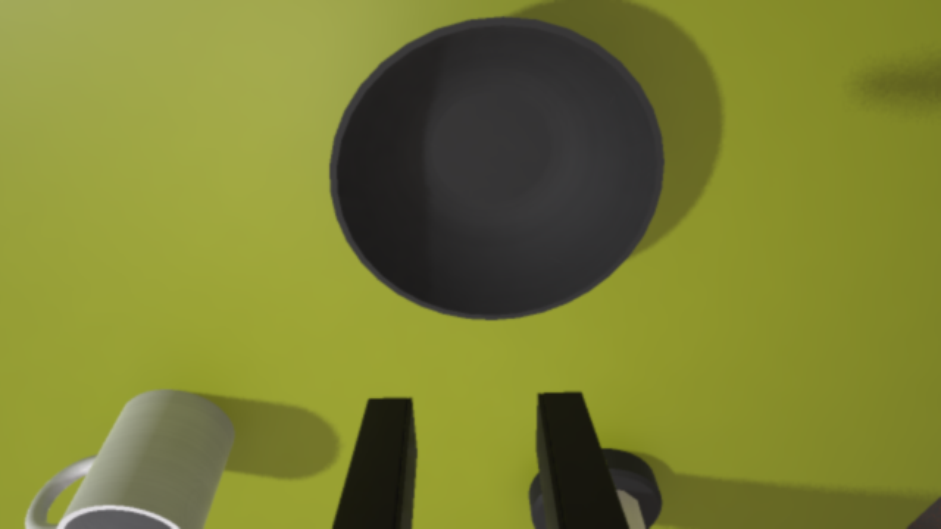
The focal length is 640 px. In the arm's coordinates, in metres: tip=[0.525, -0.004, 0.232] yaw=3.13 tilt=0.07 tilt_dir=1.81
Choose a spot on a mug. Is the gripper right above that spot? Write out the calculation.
Mug: pixel (146, 468)
Spot straight below the gripper: (456, 65)
Gap right in the image ≈ -0.173 m
Gap up in the image ≈ -0.194 m
Image right, in the arm's axes = (cos(yaw), sin(yaw)) = (cos(3.13), sin(3.13)) = (-1.000, 0.012)
Image up, in the arm's axes = (-sin(yaw), cos(yaw)) = (-0.012, -1.000)
Move = gap right * image right + gap up * image up = -0.173 * (-1.000, 0.012) + (-0.194) * (-0.012, -1.000) = (0.175, 0.192) m
Target = tip + move = (0.525, -0.004) + (0.175, 0.192) = (0.700, 0.188) m
Distance to move = sqrt(0.175^2 + 0.192^2) = 0.260 m
Lined up (within 0.02 m)? 0.260 >= 0.02, so no
